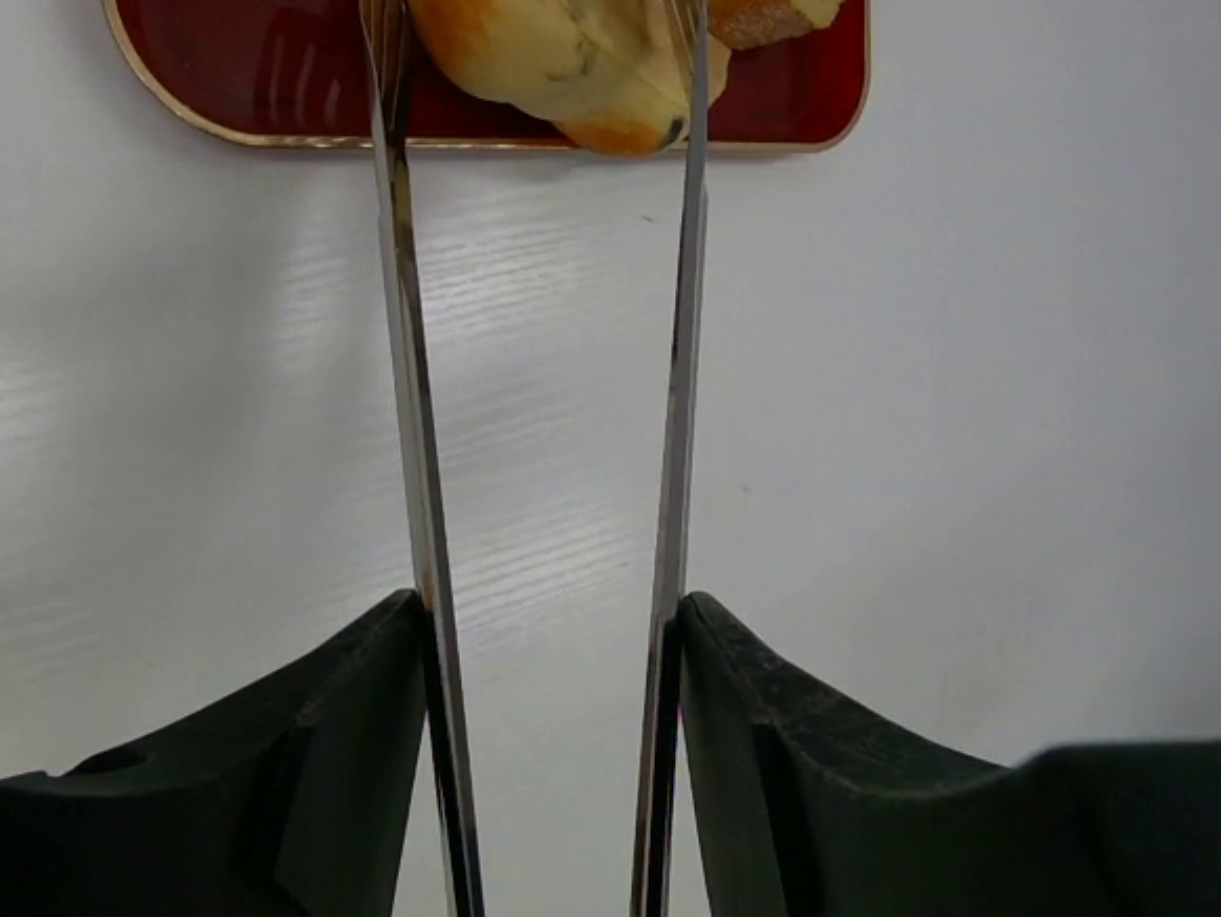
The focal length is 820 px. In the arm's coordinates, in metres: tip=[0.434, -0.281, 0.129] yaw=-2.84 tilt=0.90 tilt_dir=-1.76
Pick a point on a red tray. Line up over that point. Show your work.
Red tray: pixel (254, 66)
Going straight down, the gripper lands at: (378, 522)
Offset right in the image ≈ -0.031 m
Offset up in the image ≈ 0.117 m
Image right, in the arm's axes = (cos(yaw), sin(yaw)) = (cos(-2.84), sin(-2.84)) = (-0.955, -0.297)
Image up, in the arm's axes = (-sin(yaw), cos(yaw)) = (0.297, -0.955)
Move = offset right × image right + offset up × image up = -0.031 × (-0.955, -0.297) + 0.117 × (0.297, -0.955) = (0.064, -0.103) m
Target = tip + move = (0.434, -0.281) + (0.064, -0.103) = (0.498, -0.384) m
Distance to move = √(0.064² + (-0.103)²) = 0.121 m
Already lined up (within 0.02 m)? 0.121 ≥ 0.02, so no
